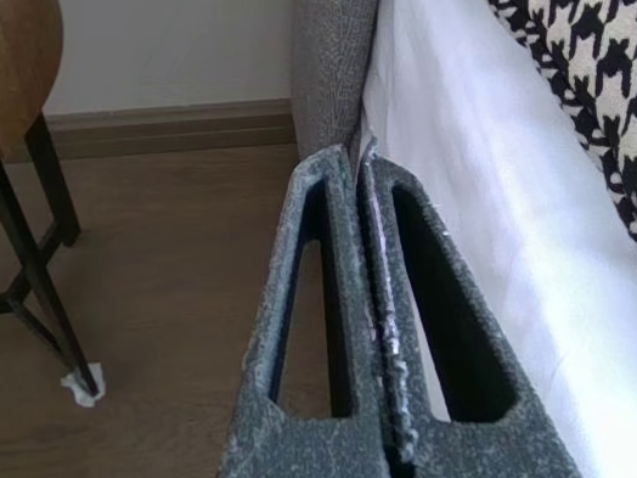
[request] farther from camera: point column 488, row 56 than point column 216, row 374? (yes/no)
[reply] No.
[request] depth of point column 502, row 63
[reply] Roughly 30.6 cm from the viewpoint.
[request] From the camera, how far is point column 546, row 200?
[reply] Looks like 28.1 cm.
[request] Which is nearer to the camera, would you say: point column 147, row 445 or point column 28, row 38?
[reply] Looks like point column 28, row 38.
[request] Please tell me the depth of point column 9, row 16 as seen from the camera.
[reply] The camera is 41.6 cm from point column 9, row 16.
